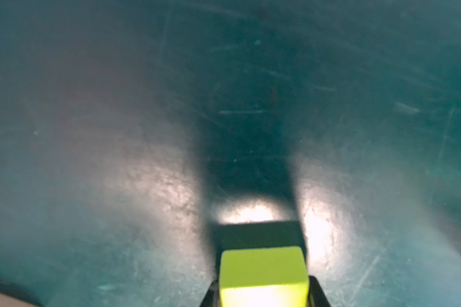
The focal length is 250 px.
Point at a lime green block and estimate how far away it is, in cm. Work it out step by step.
Position in the image: (262, 274)
Edges: (220, 295), (307, 295)
Size in pixels = 307 - 220 = 87 px
True size ≈ 2.7 cm
Depth = focal length · true size / size in pixels = 250 · 2.7 / 87 = 7.8 cm
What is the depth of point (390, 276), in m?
0.100
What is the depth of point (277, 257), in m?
0.086
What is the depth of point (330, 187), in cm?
8.1
